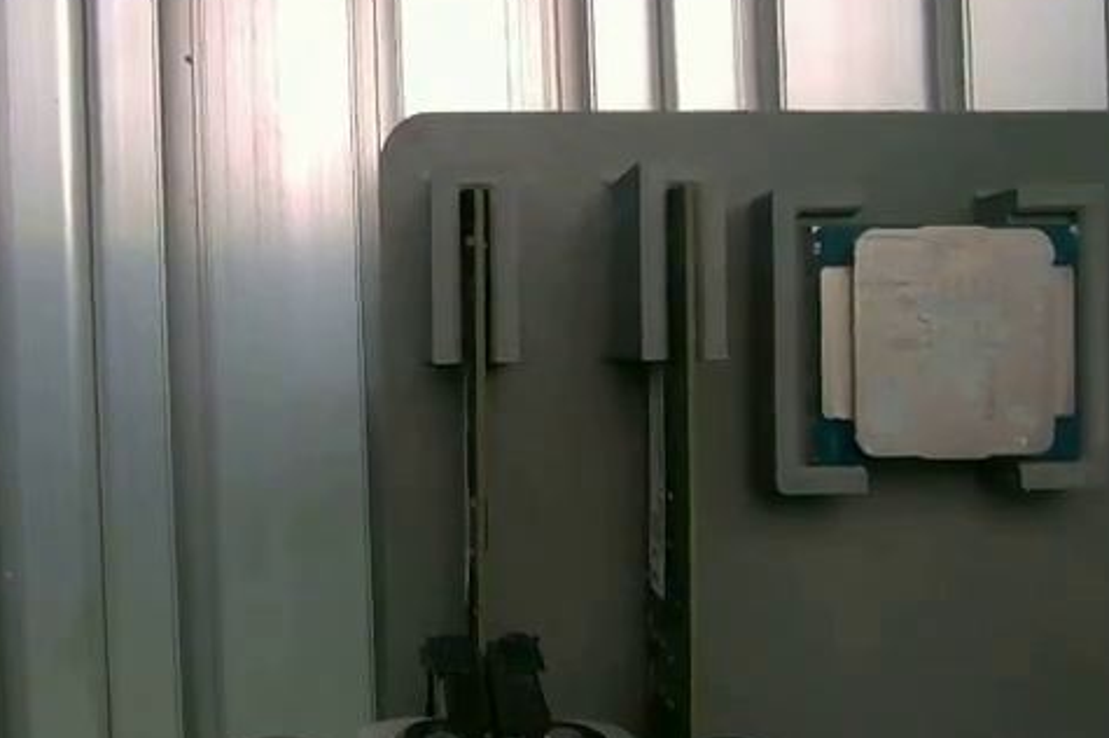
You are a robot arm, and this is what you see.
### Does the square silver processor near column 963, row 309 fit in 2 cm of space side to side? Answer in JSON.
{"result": false}

